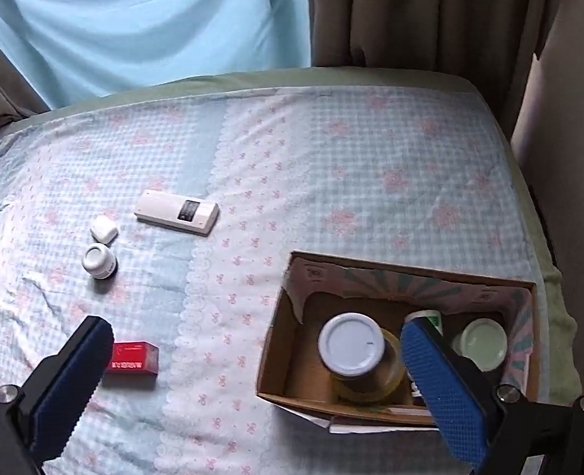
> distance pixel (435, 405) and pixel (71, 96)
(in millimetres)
Around 1449 mm, point to point.
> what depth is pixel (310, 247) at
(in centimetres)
Around 51.6 cm.
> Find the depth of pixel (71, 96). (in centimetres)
105.1 cm or so.
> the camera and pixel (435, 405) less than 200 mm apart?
Yes
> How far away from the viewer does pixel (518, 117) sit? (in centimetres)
Depth: 73.4 cm.
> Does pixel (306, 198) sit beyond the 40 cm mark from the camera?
Yes
